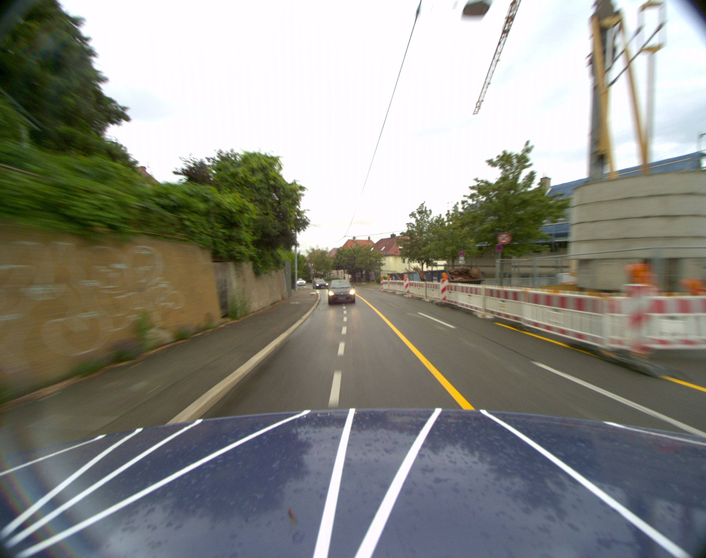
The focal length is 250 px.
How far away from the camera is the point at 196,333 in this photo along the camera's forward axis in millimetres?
6781

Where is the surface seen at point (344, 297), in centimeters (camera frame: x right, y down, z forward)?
(-53, 109, 1514)

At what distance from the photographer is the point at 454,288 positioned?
11.4 metres

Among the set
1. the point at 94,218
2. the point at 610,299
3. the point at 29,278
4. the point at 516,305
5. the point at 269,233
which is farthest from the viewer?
the point at 269,233

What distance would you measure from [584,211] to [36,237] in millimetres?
12680

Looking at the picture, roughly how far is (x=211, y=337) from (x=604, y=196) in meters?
12.3

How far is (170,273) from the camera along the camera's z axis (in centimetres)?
609

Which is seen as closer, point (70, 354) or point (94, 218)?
point (70, 354)

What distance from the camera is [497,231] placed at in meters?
13.9

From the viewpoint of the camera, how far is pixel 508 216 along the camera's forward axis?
12.8 m

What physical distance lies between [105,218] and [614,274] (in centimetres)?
1266

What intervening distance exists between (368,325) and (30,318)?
733 cm

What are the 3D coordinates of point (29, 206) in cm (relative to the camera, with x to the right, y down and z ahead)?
(-450, -101, 355)

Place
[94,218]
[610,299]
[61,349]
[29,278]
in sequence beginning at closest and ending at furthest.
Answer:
[29,278], [61,349], [94,218], [610,299]

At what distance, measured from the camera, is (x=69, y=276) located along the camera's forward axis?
3914 mm

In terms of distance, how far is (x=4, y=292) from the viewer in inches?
124

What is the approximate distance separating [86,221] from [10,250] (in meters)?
1.03

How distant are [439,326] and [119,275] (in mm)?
8000

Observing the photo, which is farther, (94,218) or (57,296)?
(94,218)

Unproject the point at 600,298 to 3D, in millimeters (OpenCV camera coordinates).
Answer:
(8845, 705, 9107)

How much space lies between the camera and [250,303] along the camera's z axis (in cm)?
1070

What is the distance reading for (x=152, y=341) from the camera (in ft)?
17.2

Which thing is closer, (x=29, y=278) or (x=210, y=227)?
(x=29, y=278)
